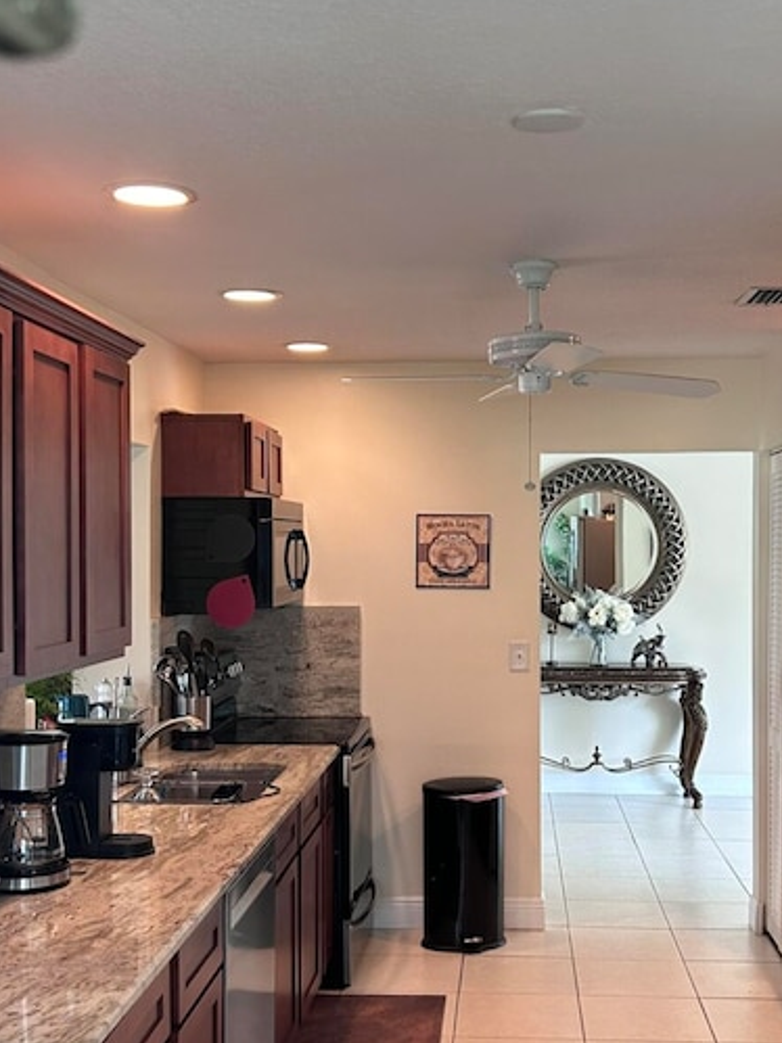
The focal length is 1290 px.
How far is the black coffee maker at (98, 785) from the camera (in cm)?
324.2
